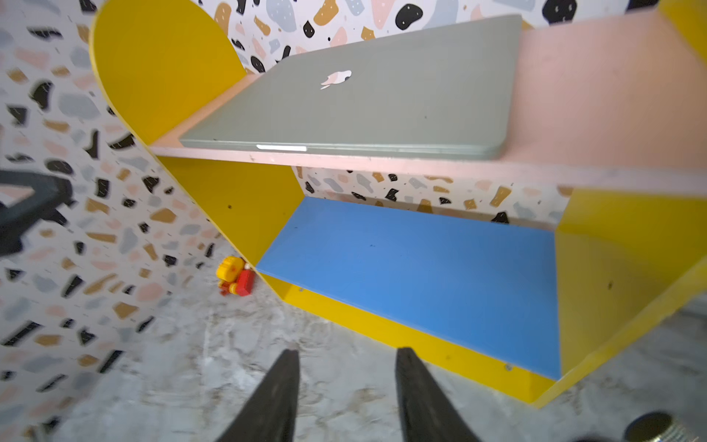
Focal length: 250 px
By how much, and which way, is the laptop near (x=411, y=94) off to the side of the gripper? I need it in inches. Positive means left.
-1.8
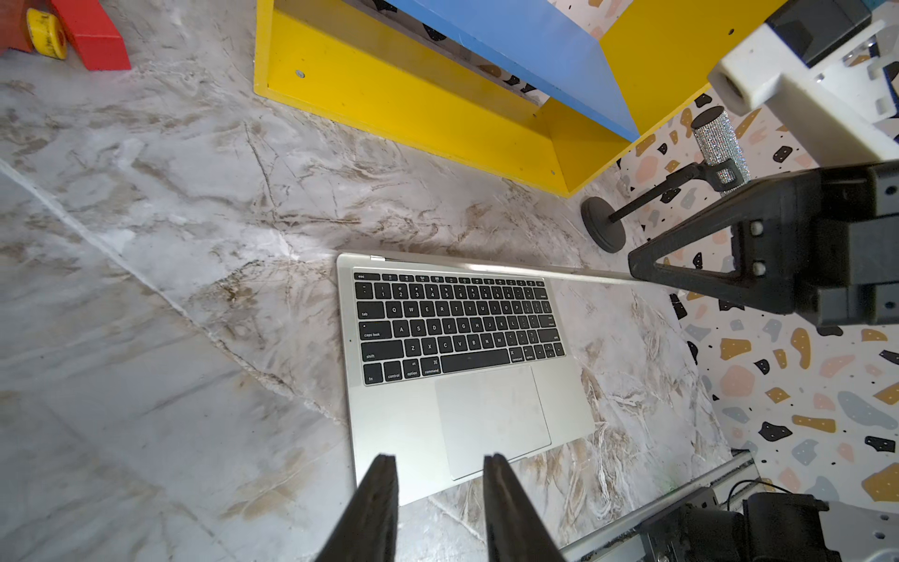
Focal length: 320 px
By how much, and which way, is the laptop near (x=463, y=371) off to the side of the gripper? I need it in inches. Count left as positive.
-0.8
